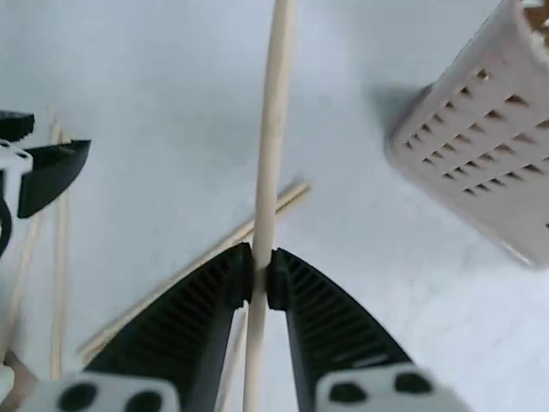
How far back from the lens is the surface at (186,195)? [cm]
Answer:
It's roughly 29.3 cm from the lens.
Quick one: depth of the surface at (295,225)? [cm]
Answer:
28.8 cm from the camera.
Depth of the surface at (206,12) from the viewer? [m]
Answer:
0.328 m.
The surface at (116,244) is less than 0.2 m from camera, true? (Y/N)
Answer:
N.
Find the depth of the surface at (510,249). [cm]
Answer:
It's about 28.1 cm away.
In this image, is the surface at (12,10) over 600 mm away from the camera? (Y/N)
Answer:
N.
